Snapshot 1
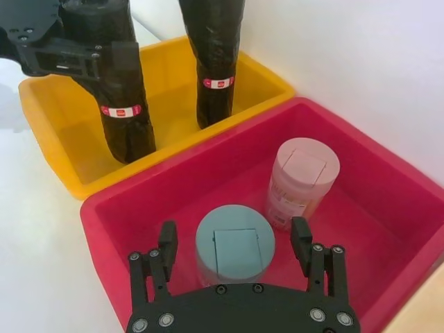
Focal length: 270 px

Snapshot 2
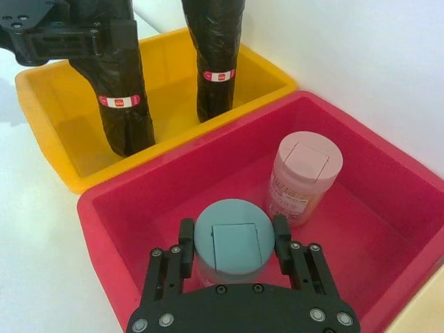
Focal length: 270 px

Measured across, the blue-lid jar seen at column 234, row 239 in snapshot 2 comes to 4.6 centimeters.
